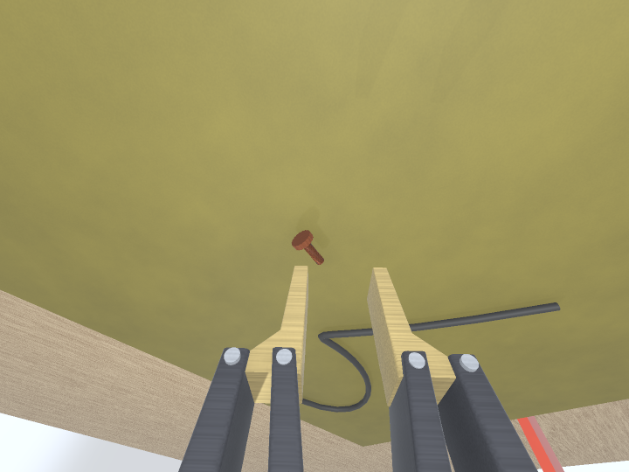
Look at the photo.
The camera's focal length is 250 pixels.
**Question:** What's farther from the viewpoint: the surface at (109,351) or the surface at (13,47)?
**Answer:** Comparing the surface at (13,47) and the surface at (109,351), the more distant object is the surface at (109,351).

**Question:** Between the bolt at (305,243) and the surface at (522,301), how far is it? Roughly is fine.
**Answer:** The distance of the surface at (522,301) from the bolt at (305,243) is about 18 centimetres.

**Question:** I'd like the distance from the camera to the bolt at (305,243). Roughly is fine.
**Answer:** Along the camera's viewing axis, the bolt at (305,243) is 16 centimetres out.

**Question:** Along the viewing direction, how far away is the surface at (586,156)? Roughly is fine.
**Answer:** Measured from the camera, the surface at (586,156) is 13 centimetres away.

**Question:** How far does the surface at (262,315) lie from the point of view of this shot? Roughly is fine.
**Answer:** Looking through the camera, the surface at (262,315) is about 22 centimetres away.

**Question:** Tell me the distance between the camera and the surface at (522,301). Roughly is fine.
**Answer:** The surface at (522,301) sits 20 centimetres from the camera.

